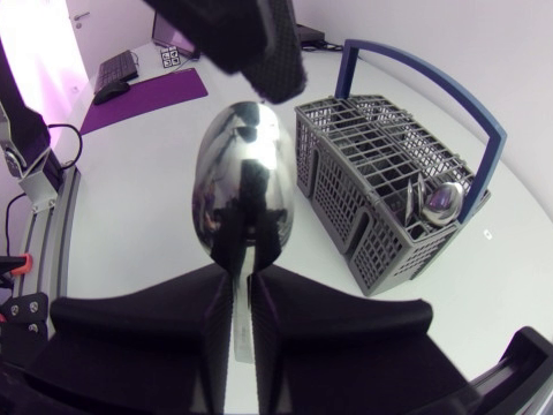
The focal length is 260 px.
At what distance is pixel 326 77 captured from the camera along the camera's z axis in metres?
0.661

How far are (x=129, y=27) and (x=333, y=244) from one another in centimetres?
239.1

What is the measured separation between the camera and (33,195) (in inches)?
11.28

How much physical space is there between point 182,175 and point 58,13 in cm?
241.7

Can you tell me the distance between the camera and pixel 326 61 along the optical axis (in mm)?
755

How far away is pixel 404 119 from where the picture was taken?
0.302m

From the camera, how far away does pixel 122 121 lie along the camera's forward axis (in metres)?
0.524

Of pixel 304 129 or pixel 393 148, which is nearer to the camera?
pixel 393 148

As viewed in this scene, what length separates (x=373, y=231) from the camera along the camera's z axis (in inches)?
9.19

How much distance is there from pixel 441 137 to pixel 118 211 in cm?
65.5

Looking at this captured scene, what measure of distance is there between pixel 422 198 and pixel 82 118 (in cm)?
79.7

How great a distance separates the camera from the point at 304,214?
35.3cm

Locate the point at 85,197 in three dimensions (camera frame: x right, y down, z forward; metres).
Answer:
(-0.327, -0.013, 0.366)

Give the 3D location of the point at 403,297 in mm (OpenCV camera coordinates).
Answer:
(154, 108, 273)

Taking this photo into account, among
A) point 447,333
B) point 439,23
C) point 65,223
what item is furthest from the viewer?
point 439,23

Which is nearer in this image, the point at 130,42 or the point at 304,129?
the point at 304,129

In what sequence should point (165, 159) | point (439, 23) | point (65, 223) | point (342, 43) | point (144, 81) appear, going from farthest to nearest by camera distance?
point (342, 43)
point (144, 81)
point (439, 23)
point (165, 159)
point (65, 223)

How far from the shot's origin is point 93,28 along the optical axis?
145.6 centimetres

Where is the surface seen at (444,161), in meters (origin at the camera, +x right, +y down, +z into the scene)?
(0.189, -0.047, 0.247)

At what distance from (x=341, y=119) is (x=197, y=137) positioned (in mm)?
291

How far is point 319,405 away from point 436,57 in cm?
79.0

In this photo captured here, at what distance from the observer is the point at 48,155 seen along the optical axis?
11.85 inches

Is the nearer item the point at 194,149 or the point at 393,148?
the point at 393,148
